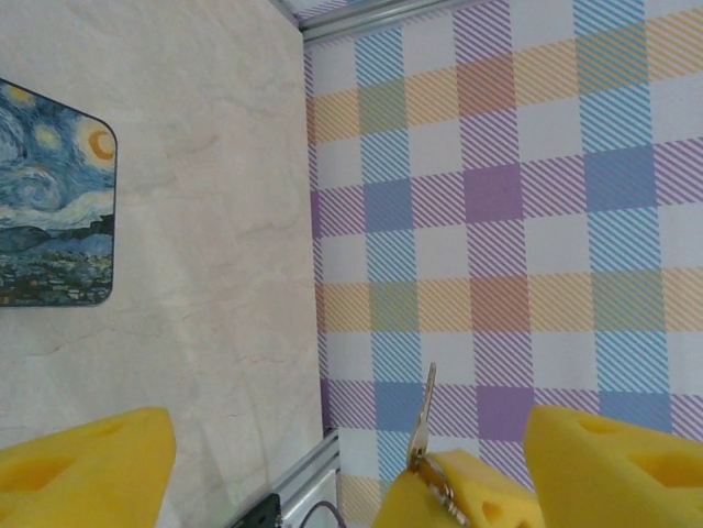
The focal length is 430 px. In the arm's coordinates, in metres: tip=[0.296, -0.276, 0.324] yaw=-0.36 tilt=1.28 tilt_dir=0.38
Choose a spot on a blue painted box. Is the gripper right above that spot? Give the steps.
Blue painted box: pixel (49, 198)
Spot straight below the gripper: left of the image
Gap right in the image ≈ 0.066 m
Gap up in the image ≈ 0.115 m
Image right, in the arm's axes = (cos(yaw), sin(yaw)) = (cos(-0.36), sin(-0.36)) = (0.936, -0.352)
Image up, in the arm's axes = (-sin(yaw), cos(yaw)) = (0.352, 0.936)
Move = gap right * image right + gap up * image up = 0.066 * (0.936, -0.352) + 0.115 * (0.352, 0.936) = (0.102, 0.084) m
New position = tip + move = (0.296, -0.276) + (0.102, 0.084) = (0.398, -0.192) m
Distance to move = sqrt(0.102^2 + 0.084^2) = 0.132 m
Lined up (within 0.02 m)? 0.132 >= 0.02, so no
